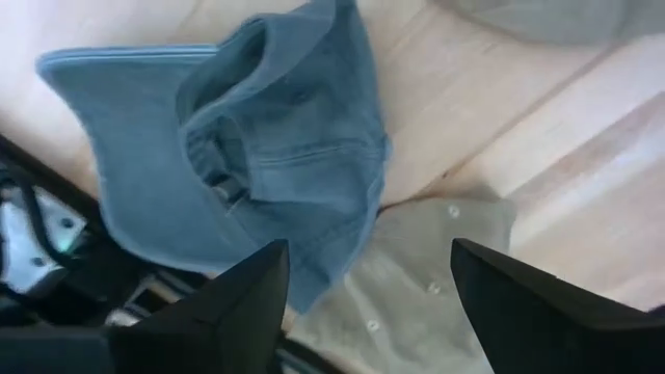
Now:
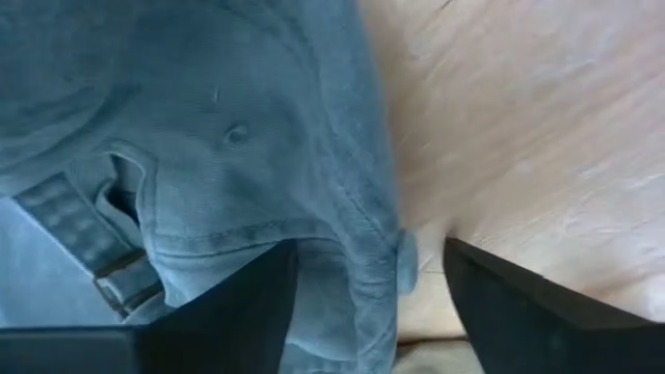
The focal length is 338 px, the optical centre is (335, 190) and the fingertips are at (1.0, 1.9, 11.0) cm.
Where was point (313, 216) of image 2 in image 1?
[349, 134]
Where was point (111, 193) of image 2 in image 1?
[215, 139]
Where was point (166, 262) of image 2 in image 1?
[265, 165]
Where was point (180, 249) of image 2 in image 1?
[273, 157]
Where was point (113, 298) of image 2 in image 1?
[222, 196]
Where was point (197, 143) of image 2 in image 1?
[279, 104]
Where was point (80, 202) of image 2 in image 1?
[203, 142]
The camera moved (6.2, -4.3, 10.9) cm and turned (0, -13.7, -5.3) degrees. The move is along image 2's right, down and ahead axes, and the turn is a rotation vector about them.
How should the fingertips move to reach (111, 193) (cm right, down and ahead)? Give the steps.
In image 1: (215, 139)
Lens distortion: small
With the camera's turn undone = (215, 139) rotated by (0, 13.7, 5.3) degrees = (305, 135)
Parallax in x = 305 - 111 = 194 px
Pixels from centre = 305 - 335 = -30 px
Depth = (focal length · move right - pixels from centre · move ahead) / parallax = (338 · 6.2 - (-30) · 10.9) / 194 = (2095.6 - (-327)) / 194 = 2422.6 / 194 = 12.5 cm
Right of the camera = (x - centre x) · depth / focal length = (111 - 335) · 12.5 / 338 = -8.3 cm
Down from the camera = (y - centre y) · depth / focal length = (193 - 190) · 12.5 / 338 = 0.1 cm
Offset = (right, down, depth) - fingertips = (-8.3, 0.1, 12.5) - (1.0, 1.9, 11.0) = (-9.3, -1.8, 1.5) cm
Is that point where the fingertips would close? no
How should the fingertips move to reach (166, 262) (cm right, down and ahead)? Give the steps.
In image 1: (265, 165)
Lens distortion: small
With the camera's turn undone = (265, 165) rotated by (0, 13.7, 5.3) degrees = (349, 163)
Parallax in x = 349 - 166 = 183 px
Pixels from centre = 349 - 335 = 14 px
Depth = (focal length · move right - pixels from centre · move ahead) / parallax = (338 · 6.2 - 14 · 10.9) / 183 = (2095.6 - 152.6) / 183 = 1943 / 183 = 10.6 cm
Right of the camera = (x - centre x) · depth / focal length = (166 - 335) · 10.6 / 338 = -5.3 cm
Down from the camera = (y - centre y) · depth / focal length = (262 - 190) · 10.6 / 338 = 2.3 cm
Offset = (right, down, depth) - fingertips = (-5.3, 2.3, 10.6) - (1.0, 1.9, 11.0) = (-6.3, 0.4, -0.4) cm
Is that point where the fingertips would close? no
